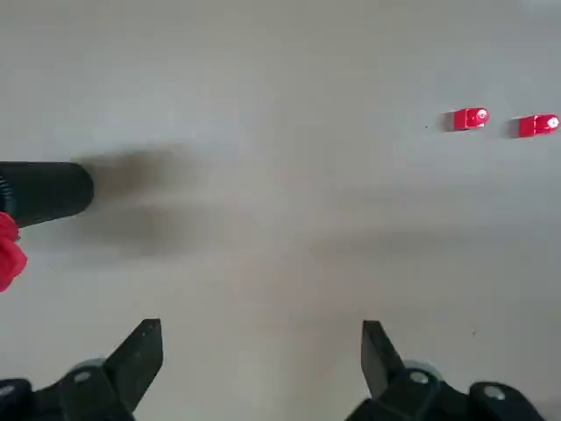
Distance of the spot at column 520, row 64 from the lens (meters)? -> Depth: 0.577 meters.
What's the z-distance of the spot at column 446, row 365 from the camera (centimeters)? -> Somewhere near 64.8 centimeters.
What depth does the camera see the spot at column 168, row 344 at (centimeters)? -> Somewhere near 65.1 centimeters.
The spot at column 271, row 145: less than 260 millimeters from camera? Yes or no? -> no
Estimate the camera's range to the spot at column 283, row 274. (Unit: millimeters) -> Close to 632 millimeters.
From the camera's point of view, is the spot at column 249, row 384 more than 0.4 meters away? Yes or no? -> yes
